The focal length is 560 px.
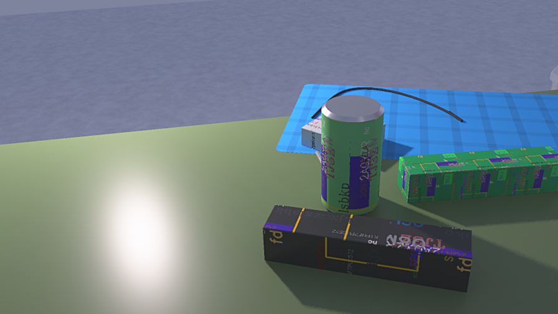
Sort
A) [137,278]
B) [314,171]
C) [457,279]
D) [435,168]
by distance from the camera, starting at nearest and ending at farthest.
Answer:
[457,279] → [137,278] → [435,168] → [314,171]

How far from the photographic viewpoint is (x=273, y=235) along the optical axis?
0.55 meters

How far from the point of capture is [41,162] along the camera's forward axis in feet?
2.51

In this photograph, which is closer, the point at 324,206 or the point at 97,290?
the point at 97,290

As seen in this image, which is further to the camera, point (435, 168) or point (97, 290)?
point (435, 168)

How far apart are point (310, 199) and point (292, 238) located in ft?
0.41

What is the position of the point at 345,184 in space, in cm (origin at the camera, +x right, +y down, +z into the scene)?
(7.1, 2.9, 60.4)

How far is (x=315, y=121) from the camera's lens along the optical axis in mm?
783

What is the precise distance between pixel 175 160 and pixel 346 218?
29.5 cm

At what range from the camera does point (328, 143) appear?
59.5cm

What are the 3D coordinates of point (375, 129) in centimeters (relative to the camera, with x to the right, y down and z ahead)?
(9.9, -2.9, 58.0)

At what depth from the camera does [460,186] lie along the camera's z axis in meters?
0.64

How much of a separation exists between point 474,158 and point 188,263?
34.8 cm

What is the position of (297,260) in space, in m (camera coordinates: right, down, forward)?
(0.018, 0.101, 0.553)

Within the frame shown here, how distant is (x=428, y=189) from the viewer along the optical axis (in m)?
0.64

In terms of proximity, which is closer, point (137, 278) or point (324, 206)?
point (137, 278)

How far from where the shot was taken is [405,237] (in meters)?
0.53

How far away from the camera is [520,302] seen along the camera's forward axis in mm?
503

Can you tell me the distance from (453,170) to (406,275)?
16.4 centimetres

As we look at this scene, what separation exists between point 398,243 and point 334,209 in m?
0.12

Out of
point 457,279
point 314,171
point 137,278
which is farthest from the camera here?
point 314,171

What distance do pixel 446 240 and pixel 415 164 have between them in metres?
0.15

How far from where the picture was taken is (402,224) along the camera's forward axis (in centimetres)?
54.2
